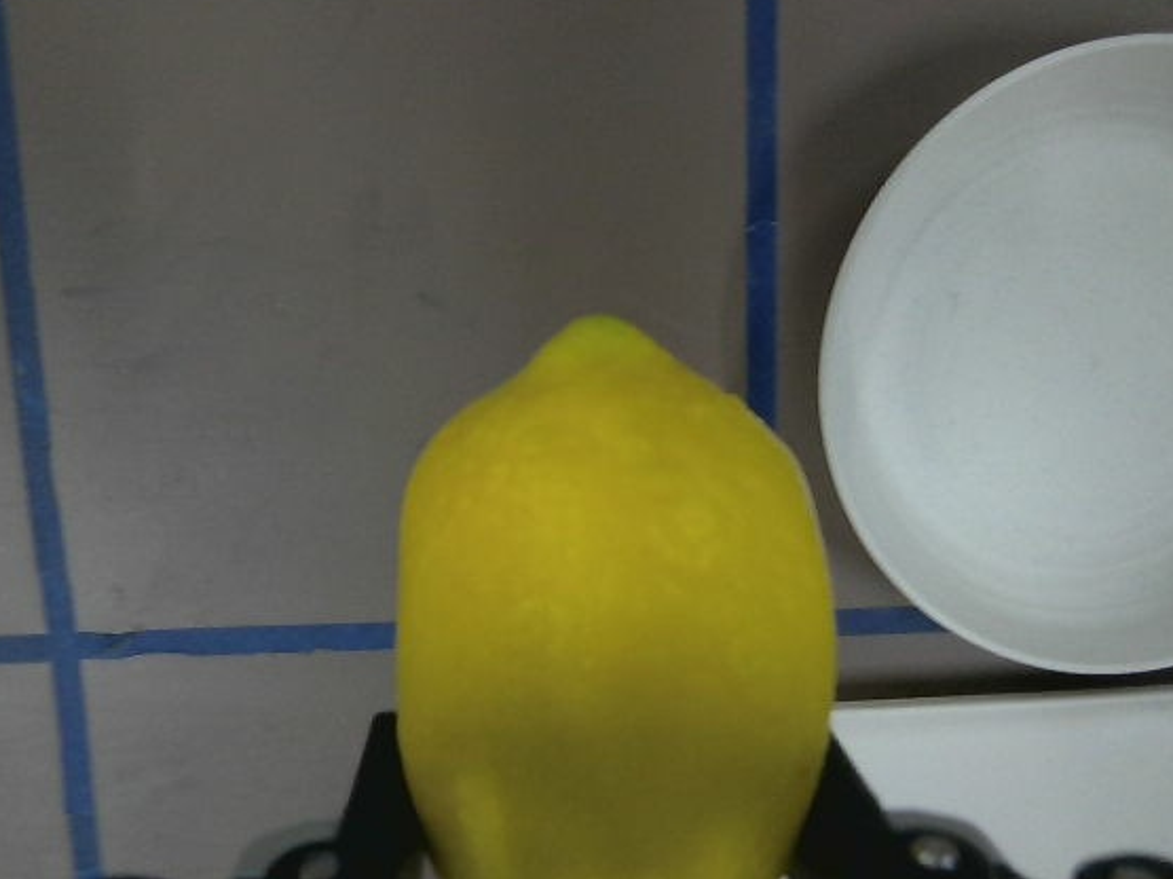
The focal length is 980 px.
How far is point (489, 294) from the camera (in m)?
0.318
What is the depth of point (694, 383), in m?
0.140
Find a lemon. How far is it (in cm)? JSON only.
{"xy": [613, 660], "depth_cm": 11.9}
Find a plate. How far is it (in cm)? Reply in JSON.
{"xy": [1009, 364], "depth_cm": 32.4}
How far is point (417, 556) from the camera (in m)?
0.135
